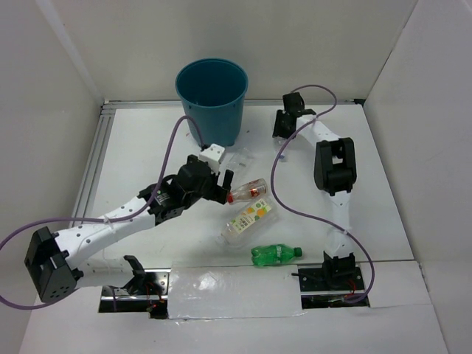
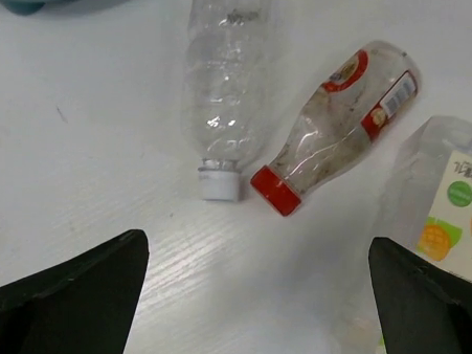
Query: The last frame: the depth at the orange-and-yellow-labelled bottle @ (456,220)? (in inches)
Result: approx. 9.6 inches
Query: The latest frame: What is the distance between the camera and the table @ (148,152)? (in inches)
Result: approx. 13.5 inches
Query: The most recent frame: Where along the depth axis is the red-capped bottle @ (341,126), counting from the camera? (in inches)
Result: approx. 11.6 inches
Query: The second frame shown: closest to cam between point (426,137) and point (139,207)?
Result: point (426,137)
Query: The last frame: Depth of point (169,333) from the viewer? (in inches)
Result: approx. 12.4 inches
